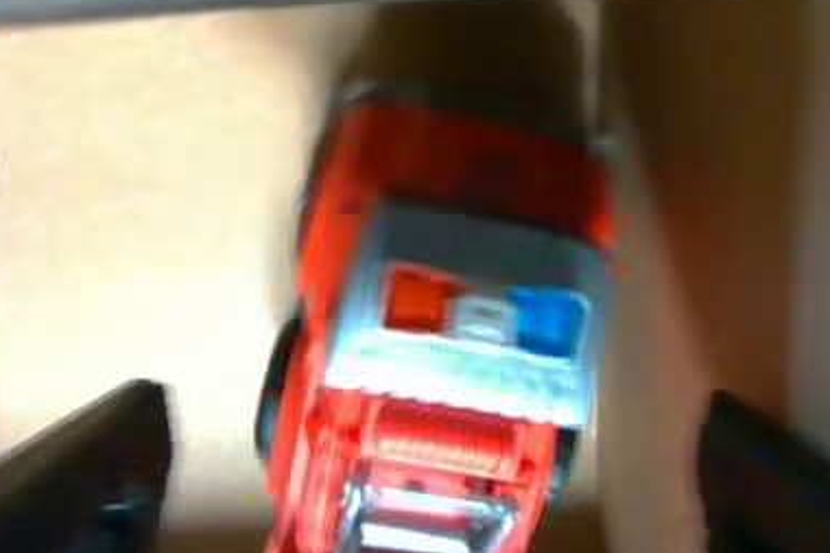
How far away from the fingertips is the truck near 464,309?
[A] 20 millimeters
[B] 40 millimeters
[A] 20 millimeters
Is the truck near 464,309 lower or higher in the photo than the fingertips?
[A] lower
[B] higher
[B] higher
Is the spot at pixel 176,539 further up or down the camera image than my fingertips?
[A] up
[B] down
[B] down
